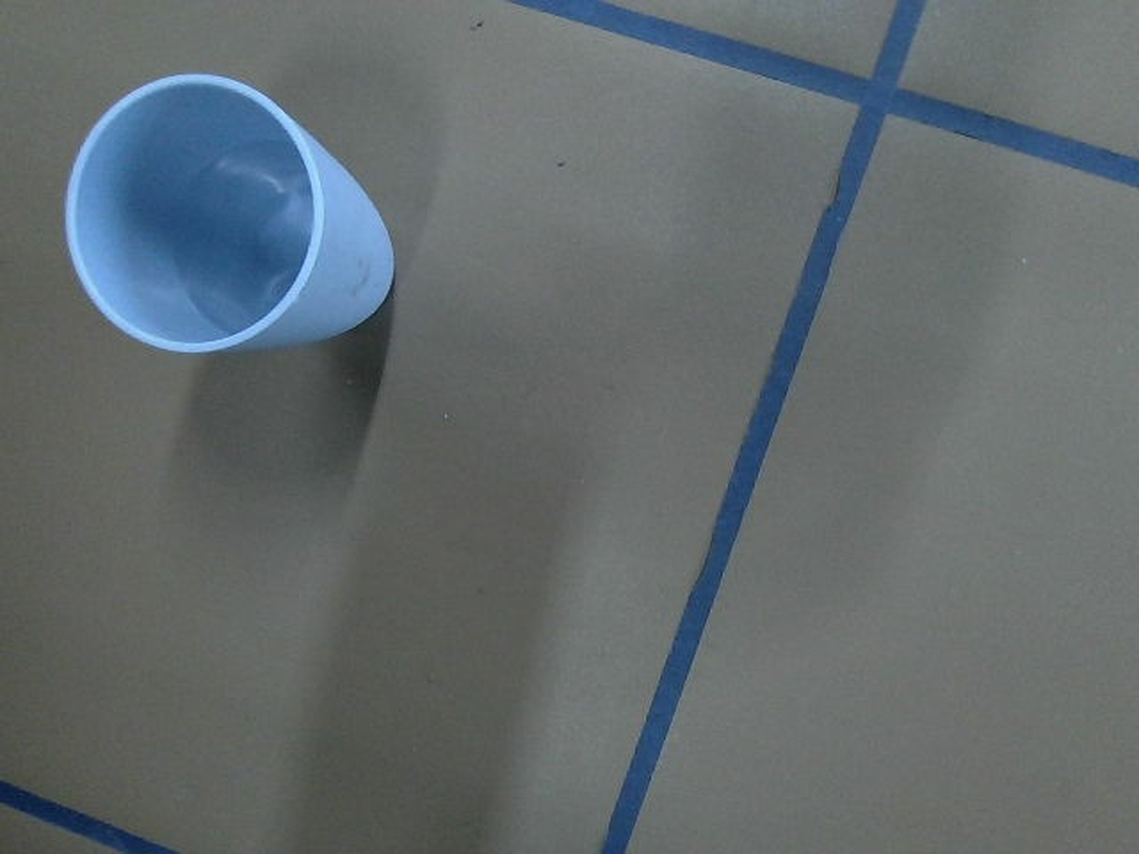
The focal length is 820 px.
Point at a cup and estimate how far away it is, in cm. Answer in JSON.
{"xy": [223, 235], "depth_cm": 31.0}
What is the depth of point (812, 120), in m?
0.318
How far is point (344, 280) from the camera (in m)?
0.263
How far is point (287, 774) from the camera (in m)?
0.353
